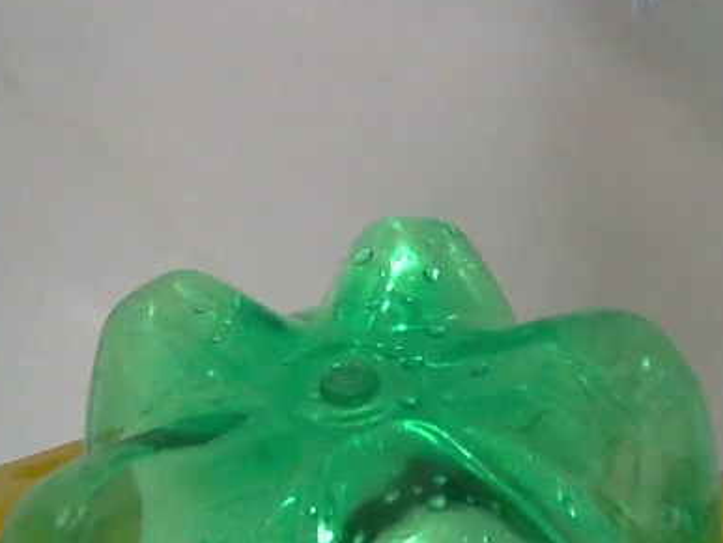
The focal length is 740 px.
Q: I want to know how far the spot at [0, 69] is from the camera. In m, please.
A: 0.21
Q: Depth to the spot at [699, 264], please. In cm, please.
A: 18
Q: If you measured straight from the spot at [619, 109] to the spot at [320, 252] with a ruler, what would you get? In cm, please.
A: 9
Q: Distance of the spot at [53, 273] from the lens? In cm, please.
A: 22
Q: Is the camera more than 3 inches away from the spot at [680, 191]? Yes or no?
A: Yes
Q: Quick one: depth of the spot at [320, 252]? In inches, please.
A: 8
